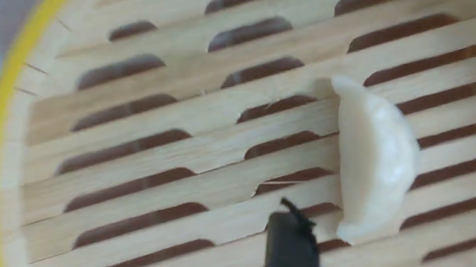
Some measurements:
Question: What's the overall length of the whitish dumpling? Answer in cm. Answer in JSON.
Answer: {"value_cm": 4.5}

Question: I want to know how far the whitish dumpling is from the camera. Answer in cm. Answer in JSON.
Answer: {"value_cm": 21.2}

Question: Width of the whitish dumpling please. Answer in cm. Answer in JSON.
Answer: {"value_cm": 2.5}

